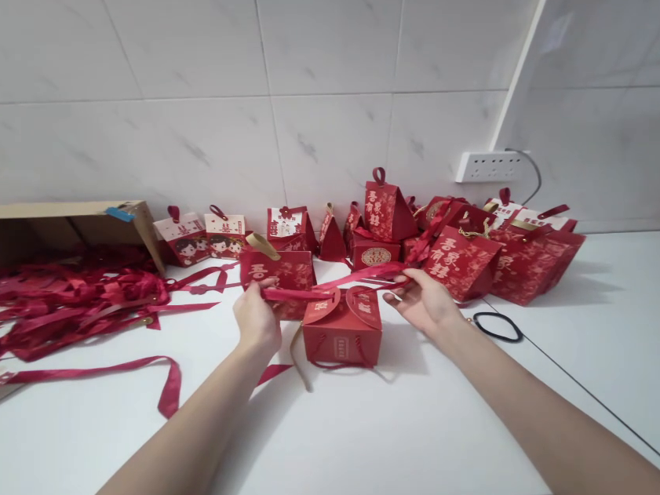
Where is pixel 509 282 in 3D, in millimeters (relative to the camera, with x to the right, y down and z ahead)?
(311, 82, 432)

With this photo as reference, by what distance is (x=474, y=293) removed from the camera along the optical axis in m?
0.427

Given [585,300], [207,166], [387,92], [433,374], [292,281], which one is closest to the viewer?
[433,374]

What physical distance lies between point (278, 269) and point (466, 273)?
30.9 centimetres

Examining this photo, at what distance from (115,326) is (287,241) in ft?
1.077

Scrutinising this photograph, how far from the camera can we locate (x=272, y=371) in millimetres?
309

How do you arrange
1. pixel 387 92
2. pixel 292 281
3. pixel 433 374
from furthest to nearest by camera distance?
pixel 387 92 > pixel 292 281 > pixel 433 374

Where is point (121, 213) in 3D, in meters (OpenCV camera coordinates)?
(-0.376, -0.081, 0.441)

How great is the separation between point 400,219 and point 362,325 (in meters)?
0.292

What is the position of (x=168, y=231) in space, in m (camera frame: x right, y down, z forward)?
(-0.360, -0.046, 0.544)

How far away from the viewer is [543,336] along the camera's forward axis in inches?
13.73

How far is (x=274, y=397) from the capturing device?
0.273 meters

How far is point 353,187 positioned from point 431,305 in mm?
431

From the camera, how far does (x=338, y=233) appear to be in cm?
55.8

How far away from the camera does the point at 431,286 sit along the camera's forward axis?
286mm

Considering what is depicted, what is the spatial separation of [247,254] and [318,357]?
209 mm

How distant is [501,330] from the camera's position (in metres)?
0.360

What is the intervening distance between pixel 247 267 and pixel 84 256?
1.533 ft

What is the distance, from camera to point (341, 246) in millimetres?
578

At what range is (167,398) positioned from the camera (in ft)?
0.901

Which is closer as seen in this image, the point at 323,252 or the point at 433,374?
the point at 433,374

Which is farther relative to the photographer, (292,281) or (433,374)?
(292,281)
